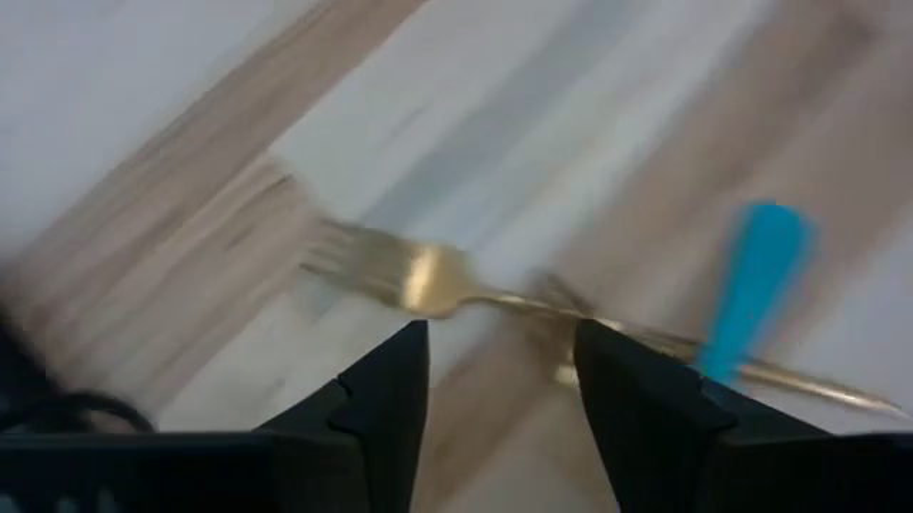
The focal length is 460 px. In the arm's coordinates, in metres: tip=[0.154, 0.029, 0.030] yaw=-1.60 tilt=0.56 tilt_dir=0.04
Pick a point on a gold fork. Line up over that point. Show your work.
Gold fork: pixel (414, 272)
Where the gripper would land: (498, 346)
Error right in the image ~ -0.029 m
Error up in the image ~ 0.024 m
Image right, in the arm's axes = (cos(yaw), sin(yaw)) = (cos(-1.60), sin(-1.60)) = (-0.029, -1.000)
Image up, in the arm's axes = (-sin(yaw), cos(yaw)) = (1.000, -0.029)
Move = error right * image right + error up * image up = -0.029 * (-0.029, -1.000) + 0.024 * (1.000, -0.029) = (0.025, 0.028) m
Goal = tip + move = (0.154, 0.029) + (0.025, 0.028) = (0.179, 0.057) m
Distance to move = sqrt(0.025**2 + 0.028**2) = 0.038 m
Lined up to begin with (within 0.02 m)? 0.038 >= 0.02, so no
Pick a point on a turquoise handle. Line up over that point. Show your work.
Turquoise handle: pixel (772, 244)
Where the gripper would land: (498, 346)
Error right in the image ~ 0.092 m
Error up in the image ~ 0.033 m
Image right, in the arm's axes = (cos(yaw), sin(yaw)) = (cos(-1.60), sin(-1.60)) = (-0.029, -1.000)
Image up, in the arm's axes = (-sin(yaw), cos(yaw)) = (1.000, -0.029)
Move = error right * image right + error up * image up = 0.092 * (-0.029, -1.000) + 0.033 * (1.000, -0.029) = (0.030, -0.093) m
Goal = tip + move = (0.154, 0.029) + (0.030, -0.093) = (0.184, -0.064) m
Distance to move = sqrt(0.030**2 + (-0.093)**2) = 0.098 m
Lined up to begin with (within 0.02 m)? 0.098 >= 0.02, so no
